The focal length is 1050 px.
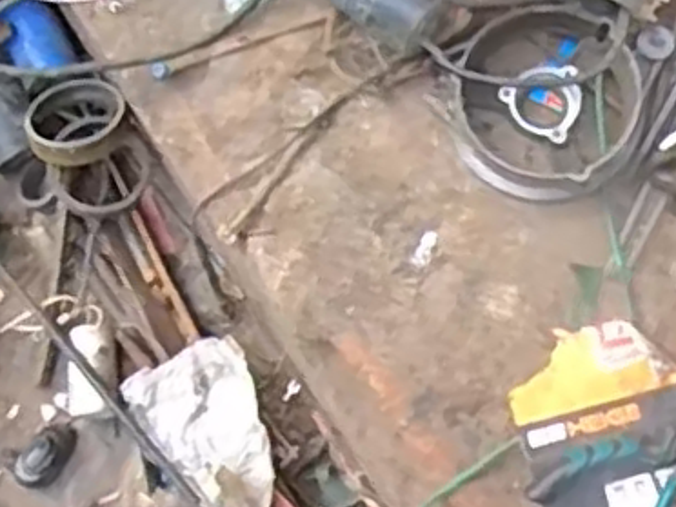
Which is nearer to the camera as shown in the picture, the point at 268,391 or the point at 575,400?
the point at 575,400

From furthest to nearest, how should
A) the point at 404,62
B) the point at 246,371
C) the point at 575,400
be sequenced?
the point at 246,371
the point at 404,62
the point at 575,400

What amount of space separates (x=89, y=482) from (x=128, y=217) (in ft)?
0.694

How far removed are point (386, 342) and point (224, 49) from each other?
237 mm

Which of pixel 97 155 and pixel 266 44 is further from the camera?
pixel 97 155

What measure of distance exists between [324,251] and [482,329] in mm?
119

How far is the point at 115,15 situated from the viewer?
30.79 inches

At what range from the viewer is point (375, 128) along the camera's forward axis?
0.727 metres

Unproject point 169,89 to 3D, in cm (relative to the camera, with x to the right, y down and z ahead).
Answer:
(-12.4, -12.1, 77.3)

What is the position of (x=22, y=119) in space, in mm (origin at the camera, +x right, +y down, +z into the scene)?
(-255, -109, 848)

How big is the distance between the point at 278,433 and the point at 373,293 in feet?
0.572

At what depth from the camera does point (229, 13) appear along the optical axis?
0.771m

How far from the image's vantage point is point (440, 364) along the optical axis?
0.693m

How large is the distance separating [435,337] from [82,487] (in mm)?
324

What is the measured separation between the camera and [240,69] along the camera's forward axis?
0.746m

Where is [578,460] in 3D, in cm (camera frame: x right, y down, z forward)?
(14.5, 12.4, 64.1)

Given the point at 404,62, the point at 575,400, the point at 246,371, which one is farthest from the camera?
the point at 246,371

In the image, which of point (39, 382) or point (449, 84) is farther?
point (39, 382)

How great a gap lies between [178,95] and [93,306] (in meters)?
0.199

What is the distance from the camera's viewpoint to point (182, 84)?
0.770 meters

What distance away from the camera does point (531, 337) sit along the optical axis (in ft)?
2.230

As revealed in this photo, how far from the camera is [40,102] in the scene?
86.6cm

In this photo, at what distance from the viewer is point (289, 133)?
0.729m
